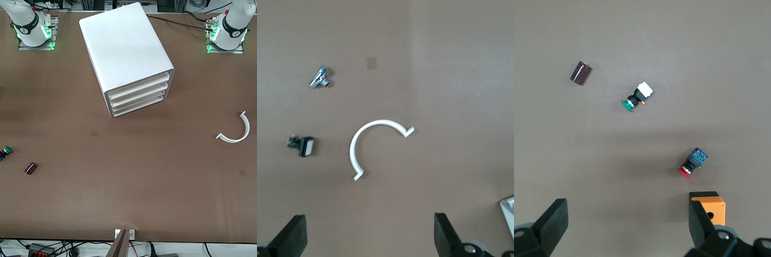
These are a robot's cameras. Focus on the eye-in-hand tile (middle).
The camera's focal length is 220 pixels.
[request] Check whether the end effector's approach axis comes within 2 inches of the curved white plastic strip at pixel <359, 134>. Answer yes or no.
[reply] no
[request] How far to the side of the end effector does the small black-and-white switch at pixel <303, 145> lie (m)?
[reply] Around 0.193 metres to the left.
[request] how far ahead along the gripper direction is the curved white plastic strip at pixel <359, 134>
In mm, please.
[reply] 400 millimetres along the approach axis.
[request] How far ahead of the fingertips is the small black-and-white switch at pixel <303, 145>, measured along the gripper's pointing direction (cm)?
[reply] It's 37.5 centimetres.
